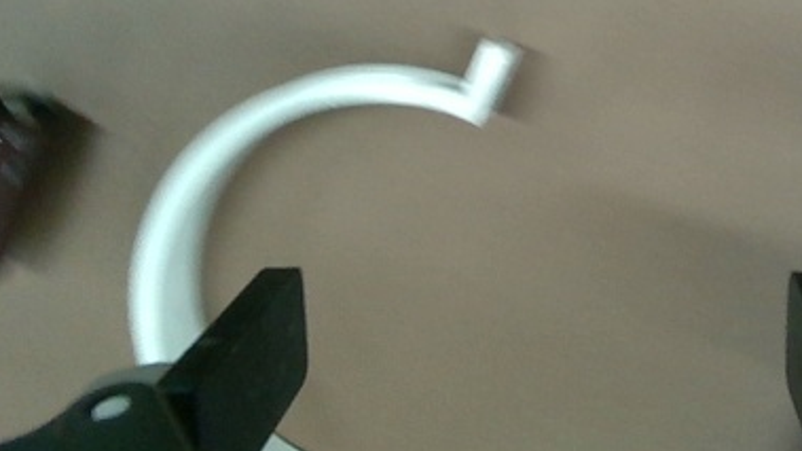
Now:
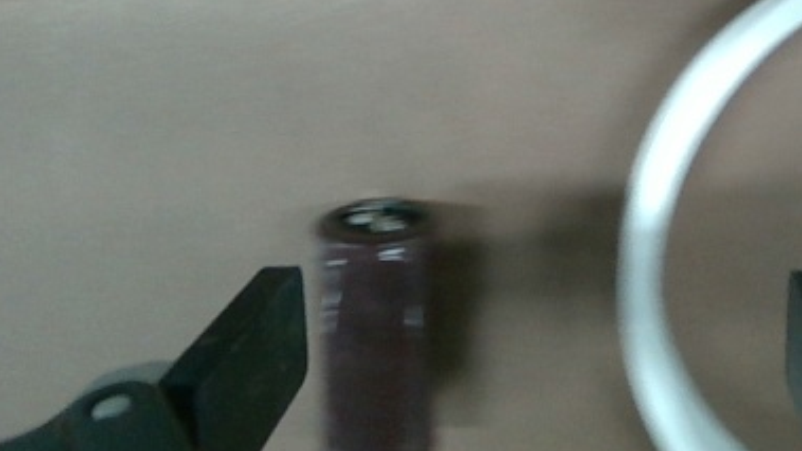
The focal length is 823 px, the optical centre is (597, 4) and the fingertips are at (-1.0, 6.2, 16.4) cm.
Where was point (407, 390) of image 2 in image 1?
out of view
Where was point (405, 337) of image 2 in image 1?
out of view
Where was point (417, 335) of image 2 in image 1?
[13, 193]
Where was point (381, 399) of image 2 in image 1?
out of view
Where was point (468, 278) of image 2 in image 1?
[74, 169]
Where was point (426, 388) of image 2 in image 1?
[5, 228]
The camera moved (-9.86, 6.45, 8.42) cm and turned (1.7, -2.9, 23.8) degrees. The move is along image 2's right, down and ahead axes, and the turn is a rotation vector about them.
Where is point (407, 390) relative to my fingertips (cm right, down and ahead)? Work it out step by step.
Same point in image 1: out of view, so can't triangulate
Depth by eye ≈ 19.9 cm
Right of the camera = (x - centre x) × depth / focal length = (407 - 597) × 19.9 / 823 = -4.6 cm
Down from the camera = (y - centre y) × depth / focal length = (390 - 4) × 19.9 / 823 = 9.3 cm
Offset = (right, down, depth) - fingertips = (-4.6, 9.3, 19.9) - (-1.0, 6.2, 16.4) = (-3.6, 3.1, 3.5) cm
Would closing now pinch that exact spot? no
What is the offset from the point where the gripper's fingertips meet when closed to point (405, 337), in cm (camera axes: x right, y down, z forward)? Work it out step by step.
Same point in image 1: out of view, so can't triangulate
Depth by eye ≈ 19.8 cm
Right of the camera = (x - centre x) × depth / focal length = (405 - 597) × 19.8 / 823 = -4.6 cm
Down from the camera = (y - centre y) × depth / focal length = (337 - 4) × 19.8 / 823 = 8.0 cm
Offset = (right, down, depth) - fingertips = (-4.6, 8.0, 19.8) - (-1.0, 6.2, 16.4) = (-3.6, 1.8, 3.4) cm
Would closing now pinch that exact spot? no
